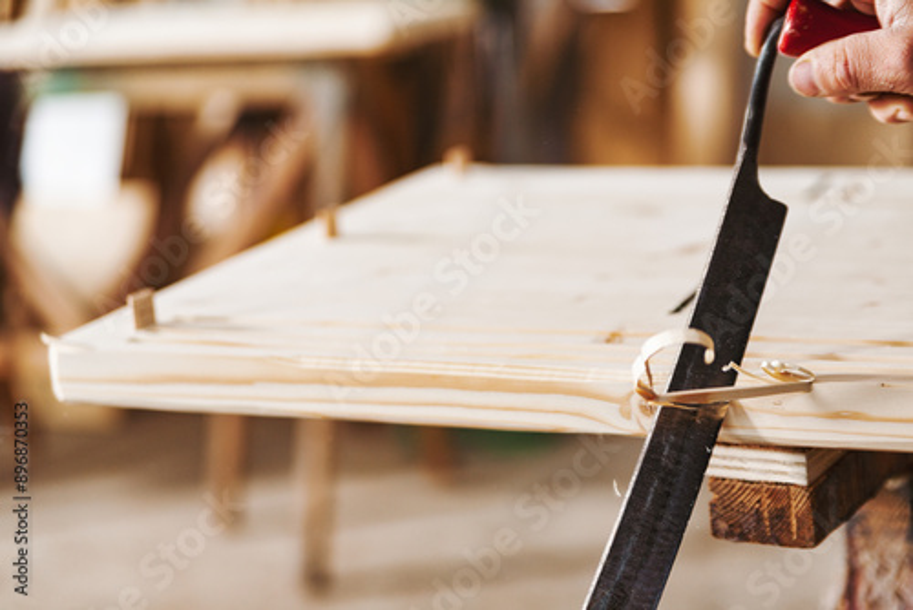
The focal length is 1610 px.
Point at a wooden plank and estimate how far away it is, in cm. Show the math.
Pixel: (771, 462)
Edge pixels: (711, 462), (839, 459)
Size in the image = √((839 − 711)² + (462 − 459)²) = 128 px
Actual size ≈ 9.5 cm
Distance from the camera = focal length × actual size / size in the image = 1610 × 9.5 / 128 = 119.5 cm
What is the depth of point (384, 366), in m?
1.238
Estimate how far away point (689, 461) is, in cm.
116.0
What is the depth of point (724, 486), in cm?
122.0
